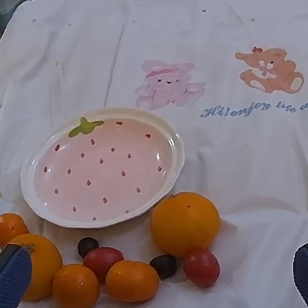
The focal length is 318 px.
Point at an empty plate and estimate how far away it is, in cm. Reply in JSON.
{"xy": [53, 206], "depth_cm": 34.2}
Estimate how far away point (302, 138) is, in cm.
35.8
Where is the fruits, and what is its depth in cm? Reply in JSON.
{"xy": [124, 267], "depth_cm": 25.0}
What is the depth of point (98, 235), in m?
0.313
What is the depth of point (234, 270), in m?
0.254
